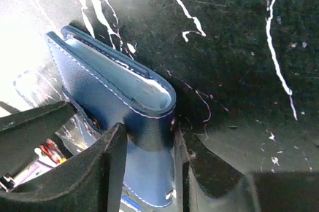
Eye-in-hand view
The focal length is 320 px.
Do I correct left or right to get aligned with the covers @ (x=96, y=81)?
Left

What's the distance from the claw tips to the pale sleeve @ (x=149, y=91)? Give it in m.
Roughly 0.025 m

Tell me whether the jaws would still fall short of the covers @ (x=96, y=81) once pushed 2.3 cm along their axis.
No

